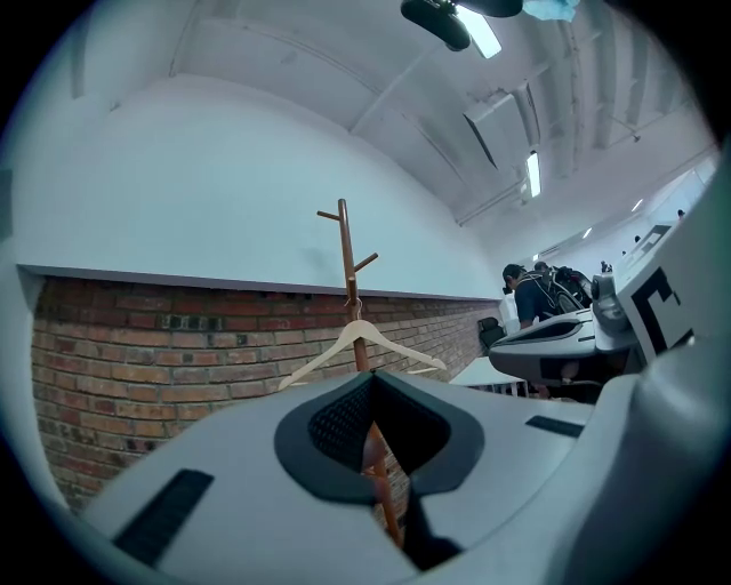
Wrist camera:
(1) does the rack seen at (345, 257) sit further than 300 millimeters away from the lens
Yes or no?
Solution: yes
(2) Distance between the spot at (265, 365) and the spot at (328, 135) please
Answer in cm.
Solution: 161.3 centimeters
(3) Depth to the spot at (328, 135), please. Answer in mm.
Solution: 1086 millimeters
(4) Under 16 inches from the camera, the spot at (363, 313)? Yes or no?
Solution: no
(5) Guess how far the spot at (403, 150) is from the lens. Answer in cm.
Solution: 175.0 centimeters
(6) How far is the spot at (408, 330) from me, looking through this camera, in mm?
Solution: 1081 millimeters
